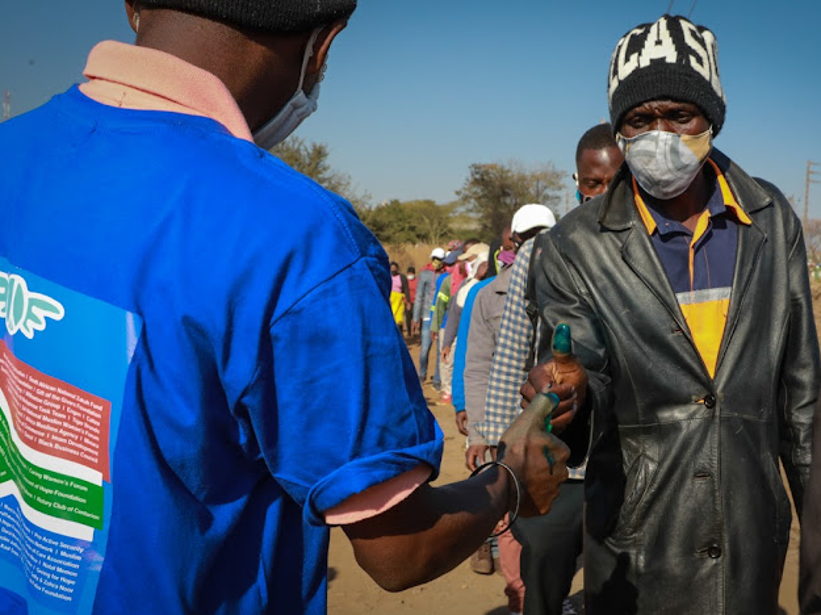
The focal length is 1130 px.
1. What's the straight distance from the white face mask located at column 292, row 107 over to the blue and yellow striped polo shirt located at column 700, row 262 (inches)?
I'd say 39.9in.
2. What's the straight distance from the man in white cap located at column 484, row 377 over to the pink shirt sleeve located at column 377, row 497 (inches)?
I'd say 94.3in.
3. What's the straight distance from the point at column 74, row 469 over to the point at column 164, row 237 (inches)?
I'd say 12.2in.
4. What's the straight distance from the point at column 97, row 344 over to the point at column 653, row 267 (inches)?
I'd say 45.6in.
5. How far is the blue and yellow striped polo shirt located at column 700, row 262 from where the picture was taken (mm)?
It's about 2223mm away.
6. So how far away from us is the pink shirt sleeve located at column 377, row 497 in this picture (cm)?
The pink shirt sleeve located at column 377, row 497 sits about 133.7cm away.
